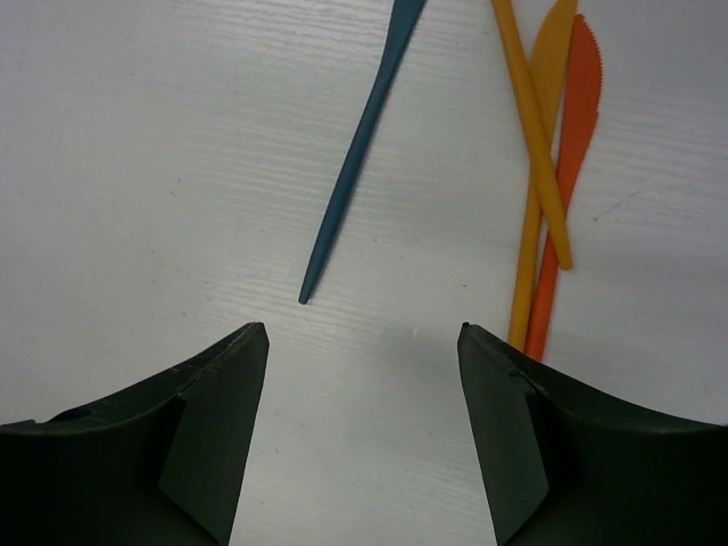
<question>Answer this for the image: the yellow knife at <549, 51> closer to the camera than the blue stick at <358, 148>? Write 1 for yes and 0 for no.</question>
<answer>1</answer>
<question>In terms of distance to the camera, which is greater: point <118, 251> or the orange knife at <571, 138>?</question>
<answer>Point <118, 251>.</answer>
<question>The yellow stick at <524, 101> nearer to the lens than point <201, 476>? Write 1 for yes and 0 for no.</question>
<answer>0</answer>
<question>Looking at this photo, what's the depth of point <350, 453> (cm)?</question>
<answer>25.1 cm.</answer>
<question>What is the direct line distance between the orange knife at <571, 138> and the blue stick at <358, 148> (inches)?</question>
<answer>3.5 in.</answer>
